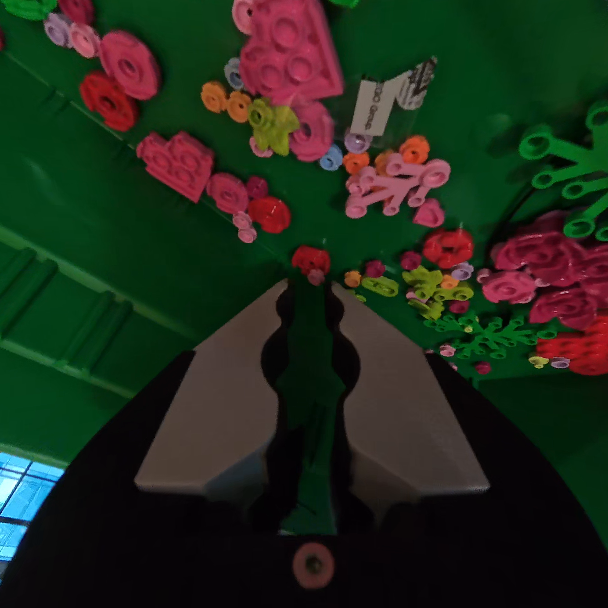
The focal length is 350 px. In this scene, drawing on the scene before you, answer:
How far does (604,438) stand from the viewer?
0.465ft

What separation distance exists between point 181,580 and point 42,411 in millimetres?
78

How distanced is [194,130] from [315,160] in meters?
0.043

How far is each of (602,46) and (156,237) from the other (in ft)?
0.419

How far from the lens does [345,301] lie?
0.117m

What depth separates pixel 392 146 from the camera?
0.097 meters

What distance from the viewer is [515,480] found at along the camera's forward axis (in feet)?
0.206

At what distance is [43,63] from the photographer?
11.1 cm

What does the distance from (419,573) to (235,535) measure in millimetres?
28

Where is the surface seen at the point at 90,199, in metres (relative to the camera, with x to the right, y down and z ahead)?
(-0.069, -0.033, 0.118)

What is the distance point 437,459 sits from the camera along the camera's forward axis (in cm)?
6.7

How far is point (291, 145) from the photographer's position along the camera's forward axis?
0.104 meters

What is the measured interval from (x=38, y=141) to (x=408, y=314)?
0.151 meters

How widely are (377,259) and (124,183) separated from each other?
0.311 feet

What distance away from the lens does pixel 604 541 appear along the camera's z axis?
0.420 feet

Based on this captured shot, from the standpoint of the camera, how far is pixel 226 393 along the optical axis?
8.2cm

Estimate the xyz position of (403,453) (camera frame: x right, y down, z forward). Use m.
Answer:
(0.020, 0.029, 0.068)

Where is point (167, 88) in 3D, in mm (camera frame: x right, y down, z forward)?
(-39, -62, 106)
